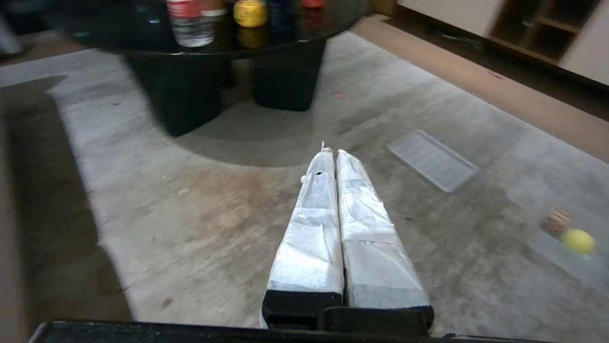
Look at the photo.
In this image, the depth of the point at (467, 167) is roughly 107.2 centimetres.
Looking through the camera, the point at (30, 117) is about 115.4 centimetres away.
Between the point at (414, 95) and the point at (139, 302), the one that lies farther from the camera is the point at (414, 95).
